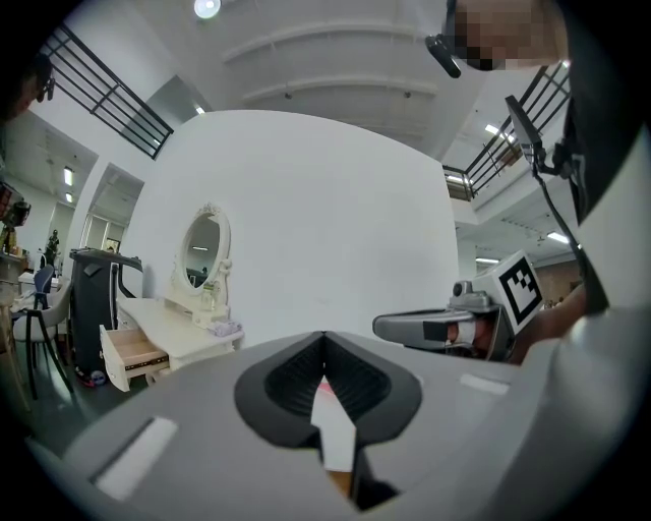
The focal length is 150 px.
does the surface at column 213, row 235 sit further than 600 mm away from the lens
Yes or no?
yes
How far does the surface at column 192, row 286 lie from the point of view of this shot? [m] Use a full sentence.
In camera coordinates, the surface at column 192, row 286 has a depth of 0.961 m.
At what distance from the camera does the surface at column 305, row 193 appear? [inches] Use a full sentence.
Measured from the camera, the surface at column 305, row 193 is 38.0 in away.
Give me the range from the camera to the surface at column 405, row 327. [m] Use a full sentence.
The z-distance from the camera to the surface at column 405, row 327 is 0.147 m.
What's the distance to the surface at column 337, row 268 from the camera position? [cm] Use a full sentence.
From the viewpoint of this photo, the surface at column 337, row 268 is 83.9 cm away.
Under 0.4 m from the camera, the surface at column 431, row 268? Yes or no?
no
